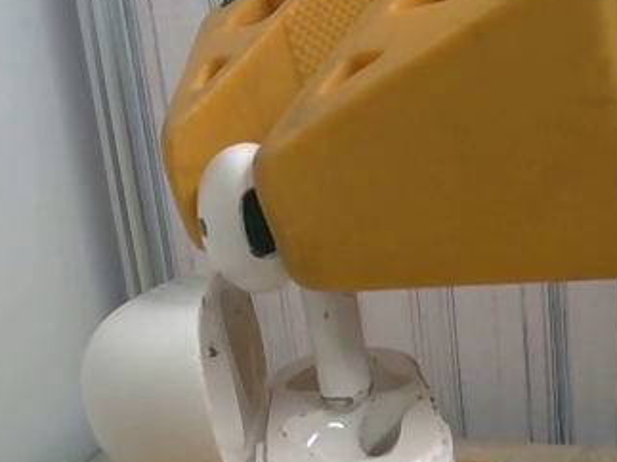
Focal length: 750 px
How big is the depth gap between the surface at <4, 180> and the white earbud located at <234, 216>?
0.737 meters.
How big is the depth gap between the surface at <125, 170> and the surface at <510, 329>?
0.121 meters.
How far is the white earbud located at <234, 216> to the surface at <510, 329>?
0.738 meters.
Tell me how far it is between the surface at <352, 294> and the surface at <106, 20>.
0.840 meters.
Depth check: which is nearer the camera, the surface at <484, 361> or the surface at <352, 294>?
The surface at <352, 294>.
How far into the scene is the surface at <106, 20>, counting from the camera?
0.848 meters.
